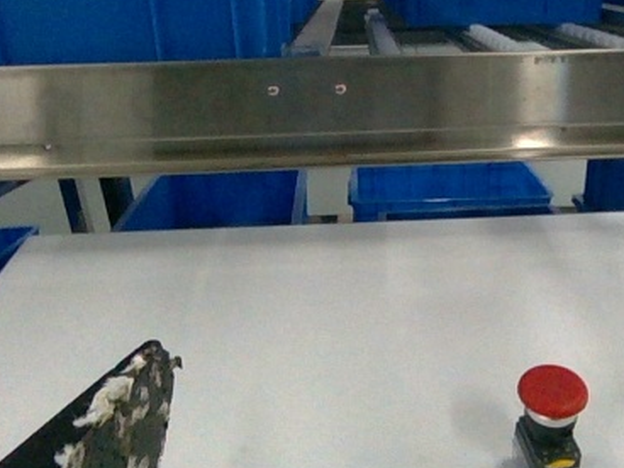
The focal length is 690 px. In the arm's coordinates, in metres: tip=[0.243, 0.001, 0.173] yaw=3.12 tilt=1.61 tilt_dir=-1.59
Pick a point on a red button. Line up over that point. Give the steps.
Red button: pixel (550, 426)
Going straight down, the gripper lands: below the picture
Gap right in the picture ≈ 0.069 m
Gap up in the picture ≈ 0.188 m
Picture right, in the arm's axes = (cos(yaw), sin(yaw)) = (cos(3.12), sin(3.12)) = (-1.000, 0.022)
Picture up, in the arm's axes = (-sin(yaw), cos(yaw)) = (-0.022, -1.000)
Move = gap right × picture right + gap up × picture up = 0.069 × (-1.000, 0.022) + 0.188 × (-0.022, -1.000) = (-0.073, -0.186) m
New position = tip + move = (0.243, 0.001) + (-0.073, -0.186) = (0.170, -0.185) m
Length of the move = √((-0.073)² + (-0.186)²) = 0.200 m
Lined up to begin with (within 0.02 m)? 0.200 ≥ 0.02, so no
